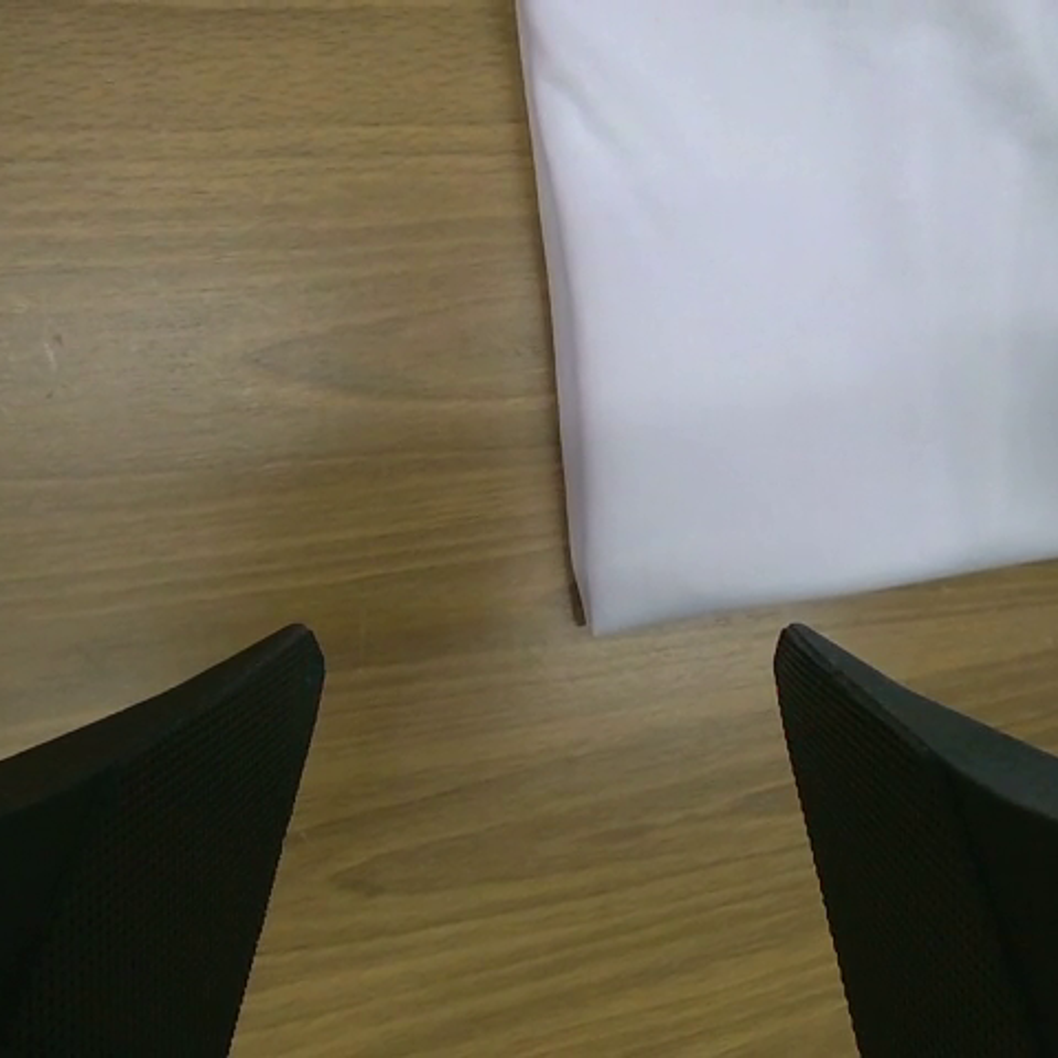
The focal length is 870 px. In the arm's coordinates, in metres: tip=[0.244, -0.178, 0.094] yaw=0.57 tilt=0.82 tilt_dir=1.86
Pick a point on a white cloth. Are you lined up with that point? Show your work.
White cloth: at (898, 263)
Going straight down, the gripper lands at: (466, 582)
Error right in the picture ≈ 0.122 m
Error up in the picture ≈ 0.087 m
Picture right, in the arm's axes = (cos(yaw), sin(yaw)) = (cos(0.57), sin(0.57)) = (0.842, 0.540)
Picture up, in the arm's axes = (-sin(yaw), cos(yaw)) = (-0.540, 0.842)
Move = error right × picture right + error up × picture up = 0.122 × (0.842, 0.540) + 0.087 × (-0.540, 0.842) = (0.056, 0.139) m
New position = tip + move = (0.244, -0.178) + (0.056, 0.139) = (0.300, -0.039) m
Distance to move = √(0.056² + 0.139²) = 0.150 m
Lined up (within 0.02 m)? 0.150 ≥ 0.02, so no
